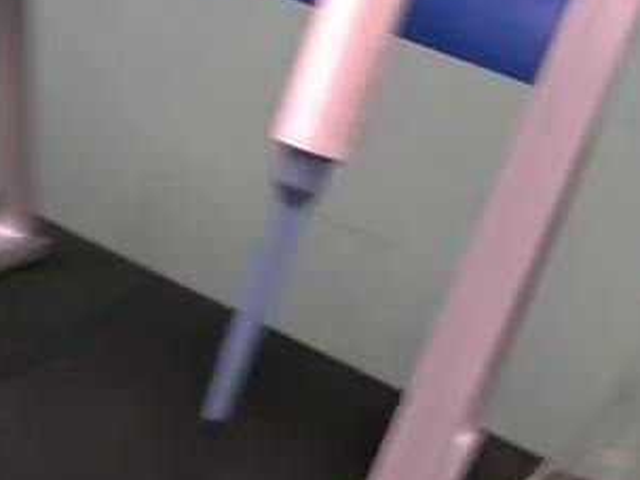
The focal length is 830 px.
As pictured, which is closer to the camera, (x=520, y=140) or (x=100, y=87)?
(x=520, y=140)

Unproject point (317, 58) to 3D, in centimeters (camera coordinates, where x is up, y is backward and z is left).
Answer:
(5.6, -25.9, 0.0)

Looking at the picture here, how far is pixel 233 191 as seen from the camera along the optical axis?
31.56 inches

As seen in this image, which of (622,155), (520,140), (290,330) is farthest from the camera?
(290,330)

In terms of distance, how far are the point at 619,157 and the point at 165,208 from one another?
0.44 meters

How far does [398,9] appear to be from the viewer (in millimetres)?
268

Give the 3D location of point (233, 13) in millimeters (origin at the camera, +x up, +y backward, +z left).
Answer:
(199, -749, 76)

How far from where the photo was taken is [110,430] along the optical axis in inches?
14.79

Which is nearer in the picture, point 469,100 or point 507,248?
point 507,248

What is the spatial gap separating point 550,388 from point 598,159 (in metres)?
0.20

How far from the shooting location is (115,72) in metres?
0.82

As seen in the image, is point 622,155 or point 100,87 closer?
point 622,155

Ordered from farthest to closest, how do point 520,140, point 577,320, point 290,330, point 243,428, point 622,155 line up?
point 290,330, point 577,320, point 622,155, point 243,428, point 520,140

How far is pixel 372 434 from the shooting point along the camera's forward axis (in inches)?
16.65

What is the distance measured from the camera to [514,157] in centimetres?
26.4

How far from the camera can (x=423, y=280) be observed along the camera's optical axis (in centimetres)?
74.1

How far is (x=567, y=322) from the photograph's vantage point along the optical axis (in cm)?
68.3

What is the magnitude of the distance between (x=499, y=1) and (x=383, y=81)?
0.44 m

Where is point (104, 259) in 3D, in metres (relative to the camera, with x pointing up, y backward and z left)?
(-0.012, -0.521, 0.134)

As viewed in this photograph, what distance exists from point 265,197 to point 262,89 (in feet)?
0.33

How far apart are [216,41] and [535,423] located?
1.459ft

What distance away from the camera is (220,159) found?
79.7 cm

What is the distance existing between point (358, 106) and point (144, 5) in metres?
0.57
